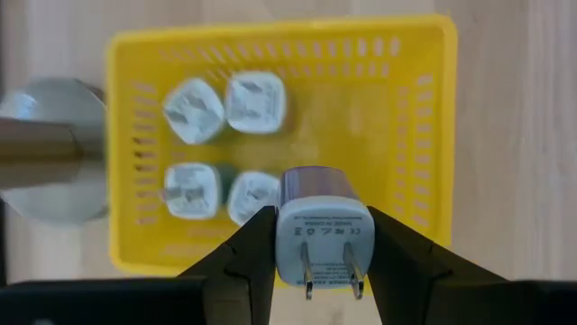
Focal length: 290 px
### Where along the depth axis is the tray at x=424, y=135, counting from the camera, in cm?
12.5

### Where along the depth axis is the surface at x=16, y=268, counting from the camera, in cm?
21.9

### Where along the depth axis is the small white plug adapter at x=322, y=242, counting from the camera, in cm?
8.6

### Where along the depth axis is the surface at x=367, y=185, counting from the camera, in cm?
17.1

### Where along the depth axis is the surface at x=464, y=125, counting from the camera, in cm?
16.2

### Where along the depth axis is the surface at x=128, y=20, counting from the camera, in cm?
19.2

